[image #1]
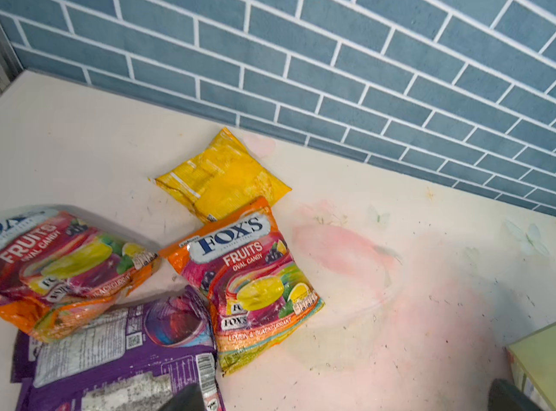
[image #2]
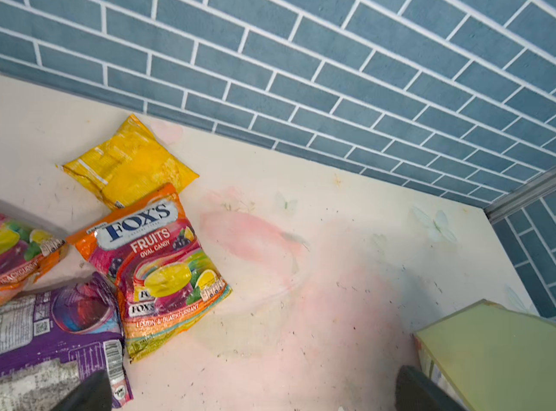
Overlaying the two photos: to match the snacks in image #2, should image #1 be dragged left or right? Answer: left
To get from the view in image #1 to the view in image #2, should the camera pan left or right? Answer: right
